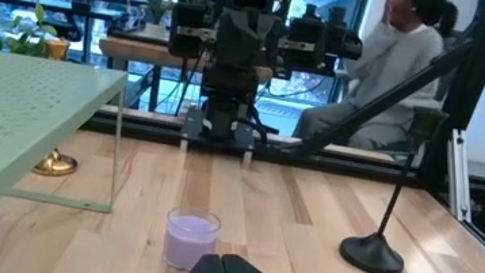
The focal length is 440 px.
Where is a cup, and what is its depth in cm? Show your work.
Position in the image: (194, 224)
Opposite edges: (165, 236), (214, 242)
Span in pixels = √((214 - 165)² + (242 - 236)²) = 49 px
Physical span ≈ 4.8 cm
Distance from the camera = focal length · physical span / span in pixels = 440 · 4.8 / 49 = 43.1 cm
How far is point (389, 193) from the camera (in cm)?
72.8
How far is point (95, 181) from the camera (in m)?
0.59
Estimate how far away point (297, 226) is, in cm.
56.5
